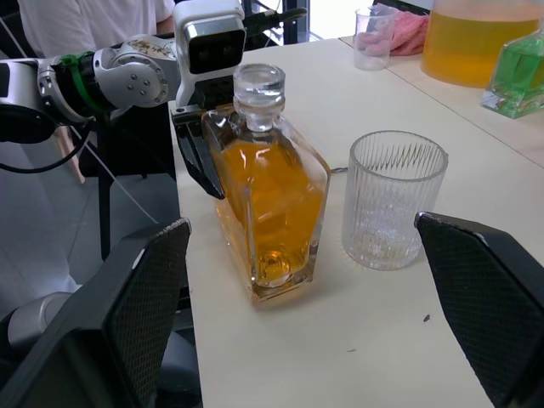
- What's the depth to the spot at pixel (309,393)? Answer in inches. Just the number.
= 8.1
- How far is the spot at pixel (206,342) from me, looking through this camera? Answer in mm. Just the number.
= 235
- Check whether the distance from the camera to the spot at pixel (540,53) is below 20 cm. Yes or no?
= No
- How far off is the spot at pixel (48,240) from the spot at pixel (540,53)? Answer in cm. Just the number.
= 105.8
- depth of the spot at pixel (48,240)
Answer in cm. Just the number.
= 86.0
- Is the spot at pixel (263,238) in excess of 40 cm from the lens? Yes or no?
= No
